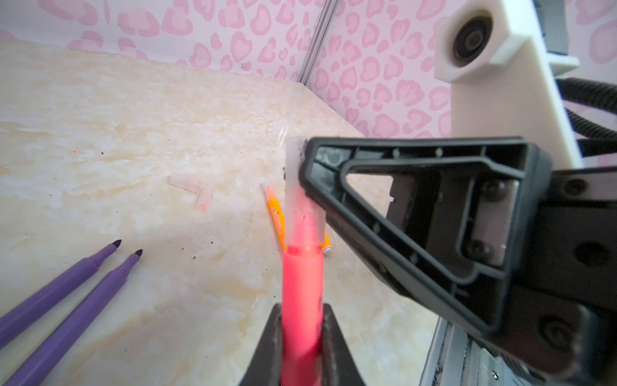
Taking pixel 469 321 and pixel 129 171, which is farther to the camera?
pixel 129 171

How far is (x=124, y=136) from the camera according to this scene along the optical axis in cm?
30.1

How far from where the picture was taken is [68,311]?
0.16 m

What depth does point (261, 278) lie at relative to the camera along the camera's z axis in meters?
0.24

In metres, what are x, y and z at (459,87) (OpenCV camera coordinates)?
(0.088, -0.054, 0.119)

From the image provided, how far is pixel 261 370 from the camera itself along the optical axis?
5.4 cm

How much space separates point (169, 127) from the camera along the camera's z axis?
1.155ft

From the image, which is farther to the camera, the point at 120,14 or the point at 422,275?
the point at 120,14

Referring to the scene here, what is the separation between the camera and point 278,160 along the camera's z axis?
1.368 ft

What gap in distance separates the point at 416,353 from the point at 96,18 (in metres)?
0.74

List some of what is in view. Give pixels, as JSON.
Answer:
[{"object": "slim pink-red felt-tip pen", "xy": [302, 283]}]

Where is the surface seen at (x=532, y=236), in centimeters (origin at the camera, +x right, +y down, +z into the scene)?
(8.1, 1.4, 7.6)

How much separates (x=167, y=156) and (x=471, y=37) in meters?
0.34

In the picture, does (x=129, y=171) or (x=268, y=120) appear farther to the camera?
(x=268, y=120)

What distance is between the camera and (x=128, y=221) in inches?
8.90

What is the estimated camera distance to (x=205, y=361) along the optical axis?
0.581ft

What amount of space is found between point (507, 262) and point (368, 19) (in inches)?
32.74

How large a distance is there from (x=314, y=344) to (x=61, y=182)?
30.3 cm
